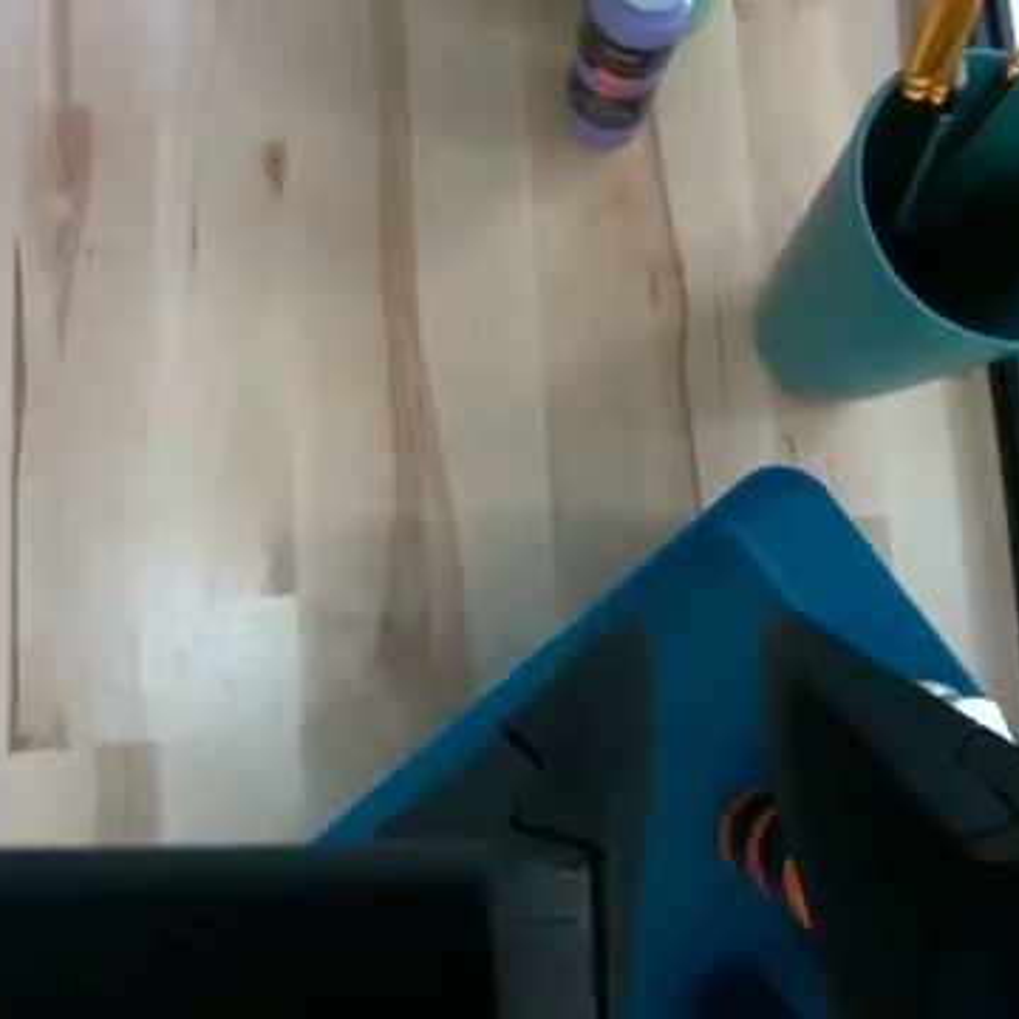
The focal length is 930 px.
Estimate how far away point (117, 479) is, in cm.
30.5
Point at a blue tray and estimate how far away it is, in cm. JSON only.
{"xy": [774, 553], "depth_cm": 33.5}
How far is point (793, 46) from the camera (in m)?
0.383
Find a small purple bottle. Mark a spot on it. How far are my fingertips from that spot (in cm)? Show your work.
Where the fingertips would meet: pixel (730, 665), depth ≈ 10.9 cm
Small purple bottle: pixel (629, 58), depth ≈ 30.3 cm
Ahead = object depth - fingertip depth = 30.3 - 10.9 = 19.4 cm
Right of the fingertips ≈ -1.4 cm
Down from the fingertips ≈ -16.6 cm
Distance = sqrt(ahead^2 + right^2 + down^2) = sqrt(19.4^2 + (-1.4)^2 + (-16.6)^2) = 25.6 cm
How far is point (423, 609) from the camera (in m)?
0.320
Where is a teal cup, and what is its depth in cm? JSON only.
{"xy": [861, 338], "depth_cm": 27.5}
